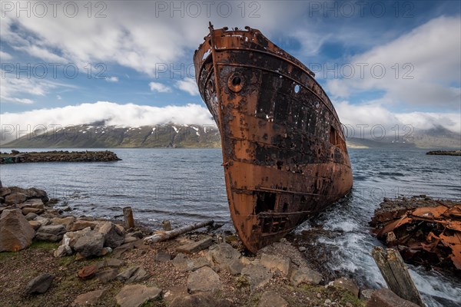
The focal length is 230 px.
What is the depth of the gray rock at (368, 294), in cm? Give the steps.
Opposite edges: (360, 292), (373, 292)
Actual size ≈ 28.6 cm
Size in the image = 373 - 360 = 13 px
Depth = focal length · actual size / size in the image = 230 · 28.6 / 13 = 506.0 cm
